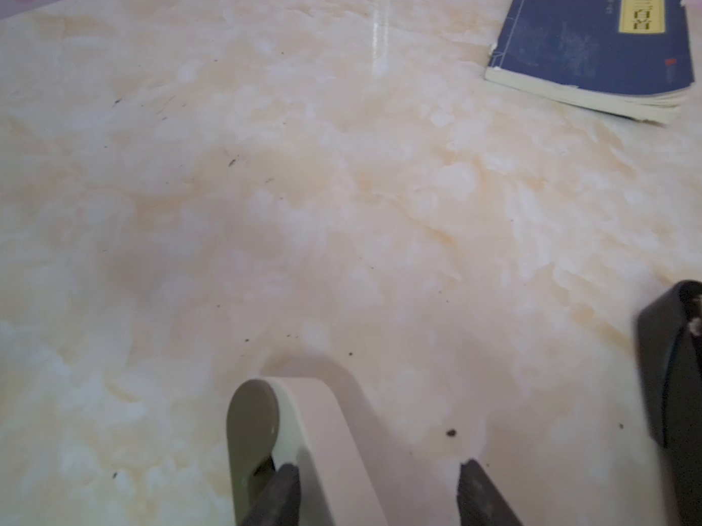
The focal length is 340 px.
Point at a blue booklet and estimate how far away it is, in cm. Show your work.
Pixel: (592, 46)
Opposite edges: (507, 15), (690, 57)
Span in pixels = √((690 − 507)² + (57 − 15)²) = 188 px
True span ≈ 13.0 cm
Depth = focal length × true span ÷ span in pixels = 340 × 13.0 ÷ 188 = 23.5 cm
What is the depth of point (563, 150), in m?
0.222
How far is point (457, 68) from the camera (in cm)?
25.6
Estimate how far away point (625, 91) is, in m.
0.228
